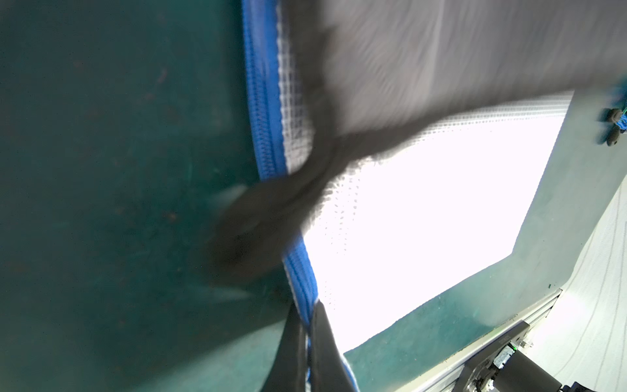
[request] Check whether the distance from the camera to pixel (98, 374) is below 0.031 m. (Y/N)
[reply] N
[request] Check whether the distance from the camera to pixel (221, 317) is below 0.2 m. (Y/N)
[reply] Y
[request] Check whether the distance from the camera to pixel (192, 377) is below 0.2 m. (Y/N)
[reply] Y
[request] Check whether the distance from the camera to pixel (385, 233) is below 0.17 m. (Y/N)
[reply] Y
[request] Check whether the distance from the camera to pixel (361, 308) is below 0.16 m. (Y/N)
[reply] Y
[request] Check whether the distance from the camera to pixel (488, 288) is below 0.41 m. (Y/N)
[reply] Y
